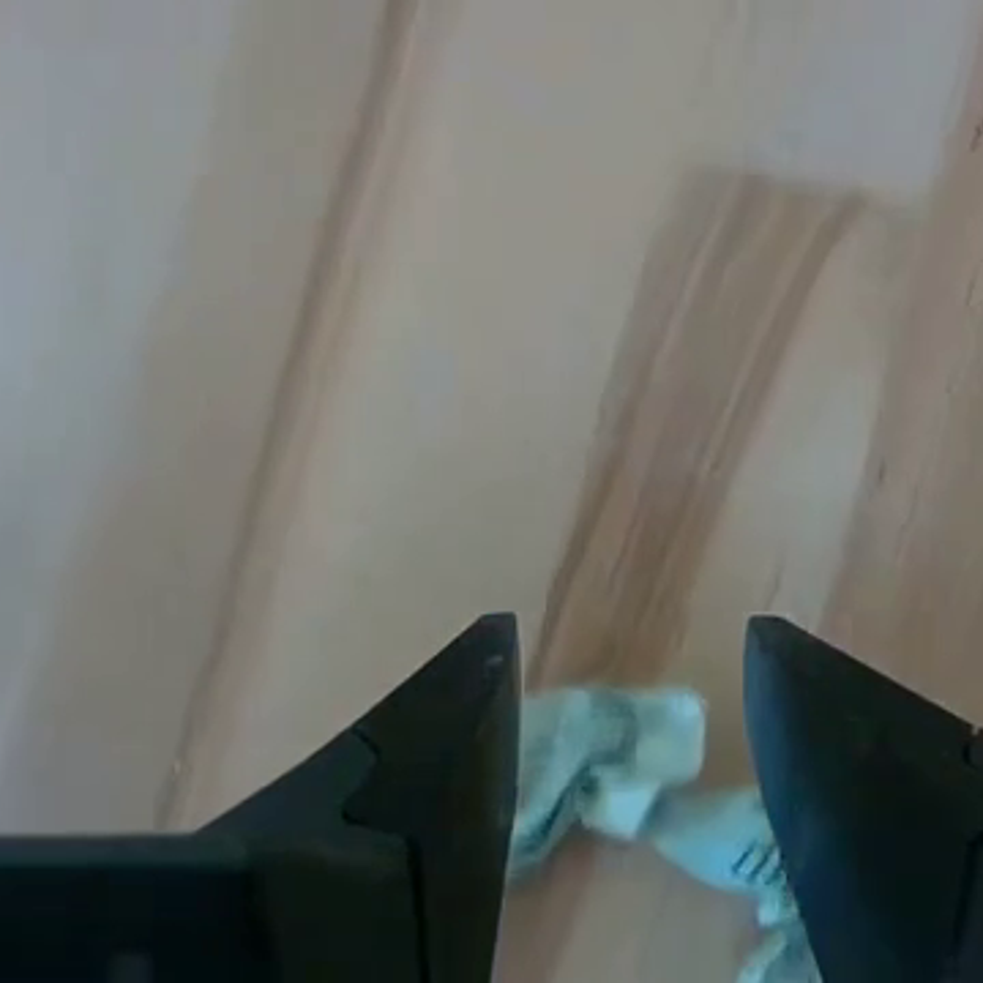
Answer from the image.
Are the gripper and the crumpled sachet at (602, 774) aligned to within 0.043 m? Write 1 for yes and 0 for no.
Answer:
1
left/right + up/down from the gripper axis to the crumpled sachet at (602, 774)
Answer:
left: 0.003 m, then down: 0.031 m
